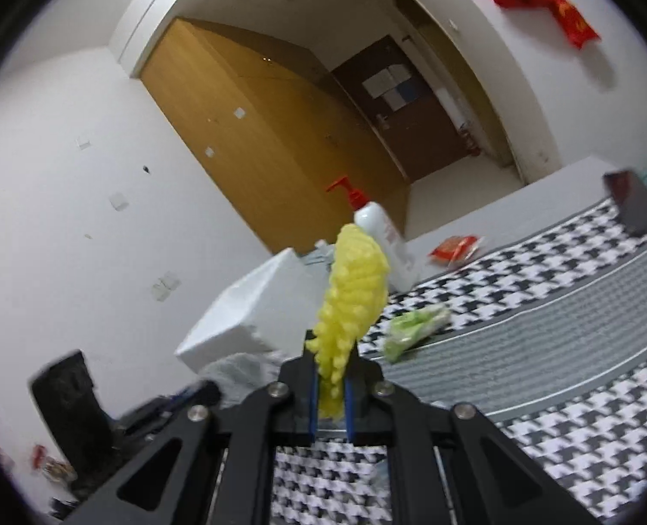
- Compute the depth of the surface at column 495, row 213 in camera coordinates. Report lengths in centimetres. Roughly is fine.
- Around 39 cm.
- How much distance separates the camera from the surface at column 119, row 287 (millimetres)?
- Around 955 mm.
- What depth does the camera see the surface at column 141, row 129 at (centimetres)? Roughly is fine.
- Around 126 cm.
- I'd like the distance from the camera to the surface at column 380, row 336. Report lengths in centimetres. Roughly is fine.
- Around 35 cm.
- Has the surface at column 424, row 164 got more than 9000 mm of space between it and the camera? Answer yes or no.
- No.
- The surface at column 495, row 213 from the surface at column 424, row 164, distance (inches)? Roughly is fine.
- Around 138 in.
